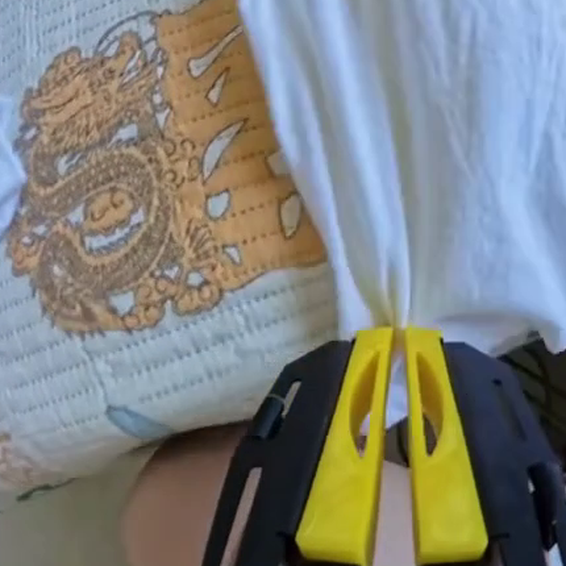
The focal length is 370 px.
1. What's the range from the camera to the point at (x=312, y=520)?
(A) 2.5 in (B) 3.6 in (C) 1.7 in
A
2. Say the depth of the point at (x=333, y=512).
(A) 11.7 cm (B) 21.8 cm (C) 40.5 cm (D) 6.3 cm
D
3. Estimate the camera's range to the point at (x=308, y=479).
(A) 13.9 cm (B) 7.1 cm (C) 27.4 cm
B
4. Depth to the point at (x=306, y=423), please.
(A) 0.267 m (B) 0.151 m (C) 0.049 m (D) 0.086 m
D
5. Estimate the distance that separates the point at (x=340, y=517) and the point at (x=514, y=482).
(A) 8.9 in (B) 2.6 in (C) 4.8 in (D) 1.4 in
D
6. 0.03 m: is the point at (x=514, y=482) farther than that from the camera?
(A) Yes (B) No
A
